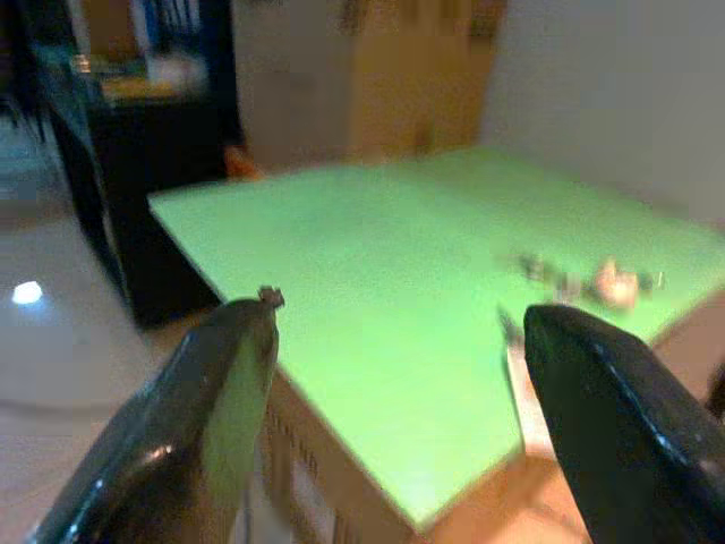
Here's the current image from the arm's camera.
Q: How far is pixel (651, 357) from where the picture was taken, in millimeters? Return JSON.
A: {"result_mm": 70}
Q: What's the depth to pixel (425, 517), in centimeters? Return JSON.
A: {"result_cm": 24}
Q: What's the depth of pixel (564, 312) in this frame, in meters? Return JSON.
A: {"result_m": 0.09}
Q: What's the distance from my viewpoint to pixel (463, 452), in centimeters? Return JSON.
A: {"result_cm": 28}
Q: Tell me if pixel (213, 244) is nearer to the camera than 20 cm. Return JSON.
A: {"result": false}
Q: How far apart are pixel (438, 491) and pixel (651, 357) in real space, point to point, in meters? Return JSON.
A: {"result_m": 0.22}
